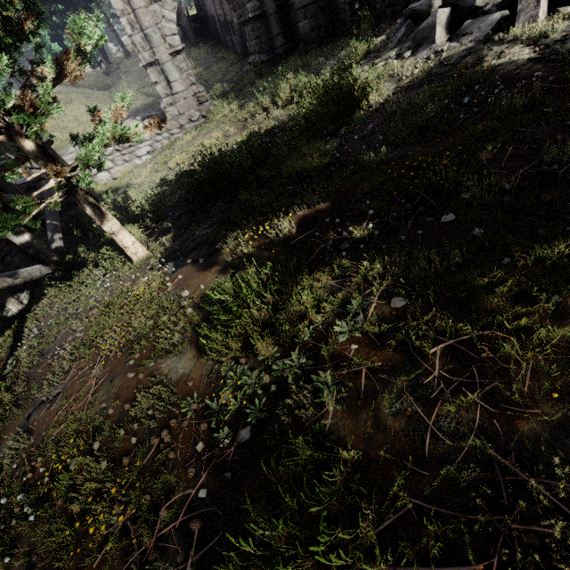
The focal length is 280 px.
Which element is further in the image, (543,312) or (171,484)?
(171,484)

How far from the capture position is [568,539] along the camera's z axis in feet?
4.26

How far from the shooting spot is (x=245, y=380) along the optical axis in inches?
106

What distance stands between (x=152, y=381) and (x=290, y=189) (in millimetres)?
3499

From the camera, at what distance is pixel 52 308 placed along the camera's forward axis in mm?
7809

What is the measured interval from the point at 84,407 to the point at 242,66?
22598mm

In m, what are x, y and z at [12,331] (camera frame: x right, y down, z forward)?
(-7.22, 1.24, 7.57)

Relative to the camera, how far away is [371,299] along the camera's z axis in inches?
106

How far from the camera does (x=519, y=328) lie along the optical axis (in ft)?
6.18

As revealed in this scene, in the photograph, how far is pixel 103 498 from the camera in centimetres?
265

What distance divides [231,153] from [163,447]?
19.7 ft

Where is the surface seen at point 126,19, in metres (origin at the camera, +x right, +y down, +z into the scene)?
(-6.84, -11.43, 12.26)

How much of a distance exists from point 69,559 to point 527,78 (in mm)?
7187

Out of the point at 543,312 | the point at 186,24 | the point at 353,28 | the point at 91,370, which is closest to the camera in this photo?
the point at 543,312

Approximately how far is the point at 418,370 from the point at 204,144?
11.1 metres

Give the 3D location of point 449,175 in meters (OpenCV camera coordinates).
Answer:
(1.80, -1.20, 3.12)

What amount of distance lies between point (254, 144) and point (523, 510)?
7.94 m

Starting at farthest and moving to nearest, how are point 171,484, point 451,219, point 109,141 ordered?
point 109,141 → point 451,219 → point 171,484

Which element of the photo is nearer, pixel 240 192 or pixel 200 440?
pixel 200 440

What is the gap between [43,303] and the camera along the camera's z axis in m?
8.02

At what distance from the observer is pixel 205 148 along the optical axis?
1052 cm

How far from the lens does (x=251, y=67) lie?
50.6 feet
